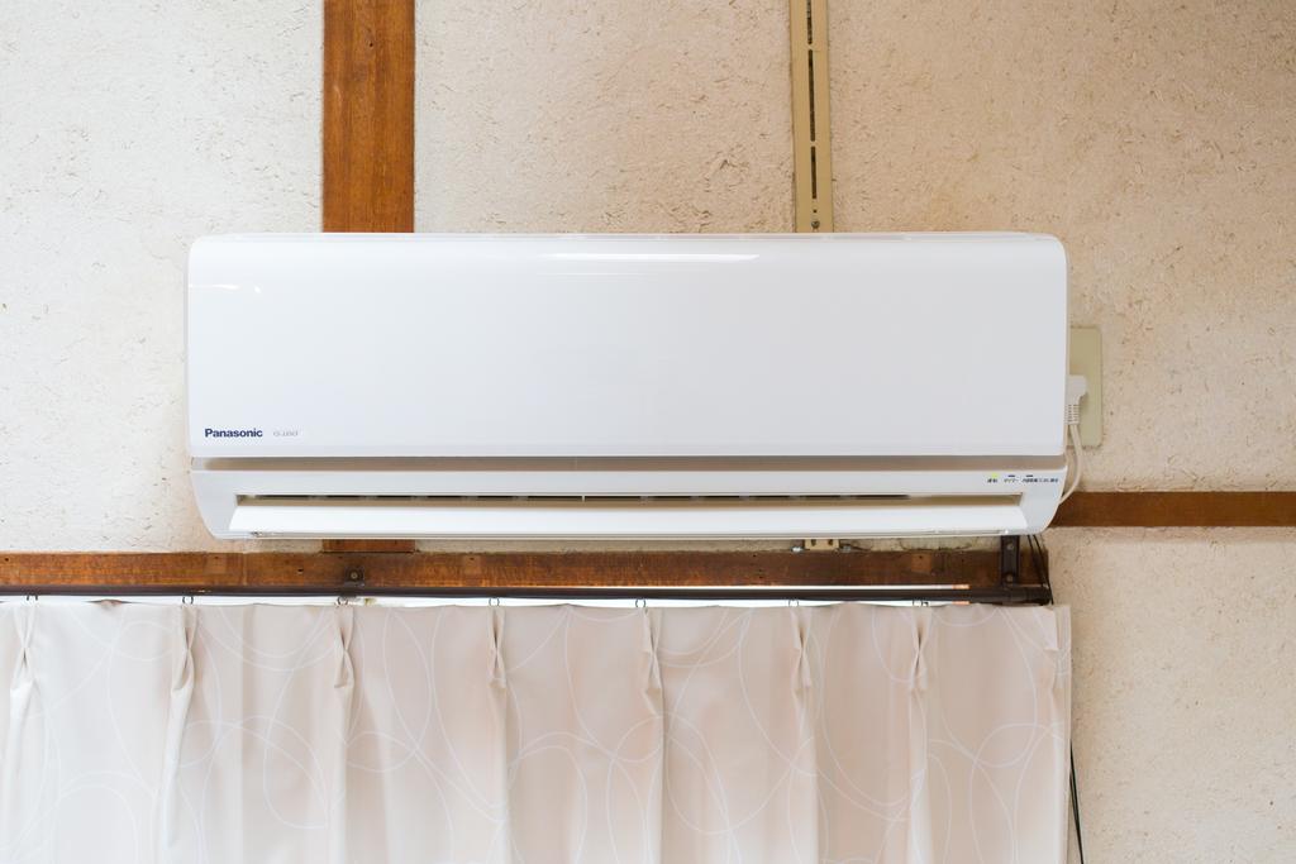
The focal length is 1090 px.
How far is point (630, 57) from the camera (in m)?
1.183
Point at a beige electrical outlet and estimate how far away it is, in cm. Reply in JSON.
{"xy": [1094, 377], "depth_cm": 115.0}
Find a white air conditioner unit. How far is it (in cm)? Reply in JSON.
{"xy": [629, 382], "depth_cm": 92.4}
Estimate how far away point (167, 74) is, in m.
1.182
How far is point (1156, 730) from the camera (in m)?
1.147
